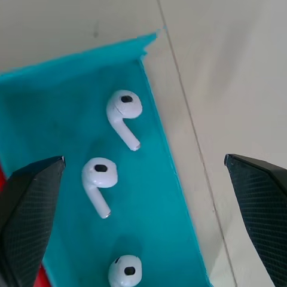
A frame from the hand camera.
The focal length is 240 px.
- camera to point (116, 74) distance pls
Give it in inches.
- 6.6 inches
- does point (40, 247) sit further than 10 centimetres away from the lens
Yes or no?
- no
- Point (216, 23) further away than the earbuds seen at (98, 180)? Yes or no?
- yes
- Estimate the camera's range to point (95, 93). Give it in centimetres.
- 16.3 centimetres
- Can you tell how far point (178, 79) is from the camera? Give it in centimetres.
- 17.9 centimetres
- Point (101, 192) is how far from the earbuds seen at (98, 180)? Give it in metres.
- 0.022 metres
